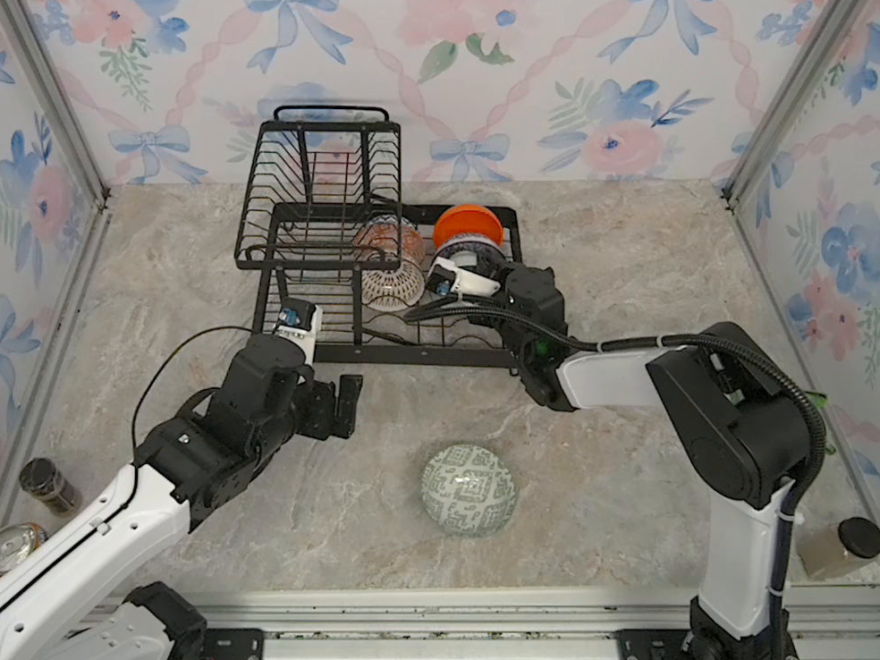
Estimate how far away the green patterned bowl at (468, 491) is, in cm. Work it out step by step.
Edge pixels: (436, 523), (501, 459)
Actual size ~ 11.6 cm
Apparent size = sqrt((501 - 436)**2 + (523 - 459)**2) = 91 px
Focal length ~ 670 px
Distance = focal length * actual size / apparent size = 670 * 11.6 / 91 = 85.4 cm
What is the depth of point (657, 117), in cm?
115.3
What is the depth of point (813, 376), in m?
1.052
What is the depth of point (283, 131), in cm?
96.2
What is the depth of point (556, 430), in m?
0.942
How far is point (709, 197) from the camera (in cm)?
123.7
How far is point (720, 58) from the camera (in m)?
1.060
